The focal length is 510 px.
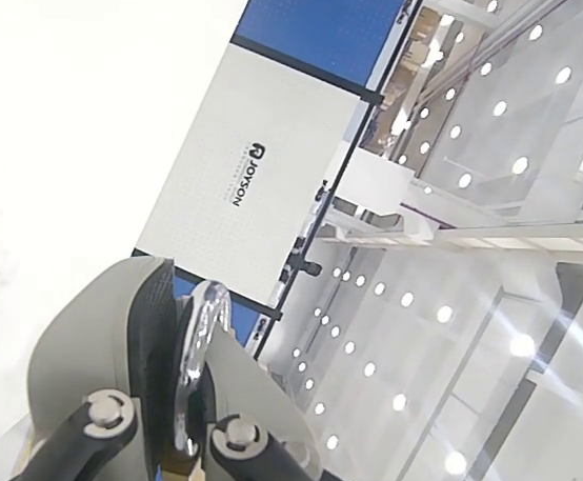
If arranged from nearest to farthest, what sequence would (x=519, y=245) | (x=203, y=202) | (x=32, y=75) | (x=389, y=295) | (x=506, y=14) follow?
(x=32, y=75)
(x=203, y=202)
(x=519, y=245)
(x=506, y=14)
(x=389, y=295)

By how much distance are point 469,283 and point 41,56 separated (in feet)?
24.03

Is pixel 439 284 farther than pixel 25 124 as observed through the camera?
Yes

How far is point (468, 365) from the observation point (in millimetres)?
6780

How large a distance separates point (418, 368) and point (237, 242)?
4755 millimetres

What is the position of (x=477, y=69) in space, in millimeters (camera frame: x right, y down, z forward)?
(2536, -2341, 7910)

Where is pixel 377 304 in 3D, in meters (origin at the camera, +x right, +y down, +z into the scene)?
(1.373, 1.053, 8.506)

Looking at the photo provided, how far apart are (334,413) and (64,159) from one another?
8.69 m

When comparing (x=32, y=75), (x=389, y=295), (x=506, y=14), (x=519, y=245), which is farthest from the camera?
(x=389, y=295)

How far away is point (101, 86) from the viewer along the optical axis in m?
0.34

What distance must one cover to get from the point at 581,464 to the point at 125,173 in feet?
20.07

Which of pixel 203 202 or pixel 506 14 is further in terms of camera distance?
pixel 506 14

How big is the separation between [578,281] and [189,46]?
6.32m

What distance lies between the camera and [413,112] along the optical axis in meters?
8.41

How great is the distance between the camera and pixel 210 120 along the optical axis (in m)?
3.68

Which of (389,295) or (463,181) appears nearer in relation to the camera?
(463,181)

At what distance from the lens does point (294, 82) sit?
12.218ft

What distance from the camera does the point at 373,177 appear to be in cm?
713.9

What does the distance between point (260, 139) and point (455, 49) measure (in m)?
5.33

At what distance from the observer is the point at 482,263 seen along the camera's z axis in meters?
7.07

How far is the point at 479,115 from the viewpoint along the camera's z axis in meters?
7.64

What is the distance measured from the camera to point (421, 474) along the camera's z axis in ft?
22.49

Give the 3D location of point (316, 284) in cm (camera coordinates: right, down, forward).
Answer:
(41.6, 76.1, 883.6)
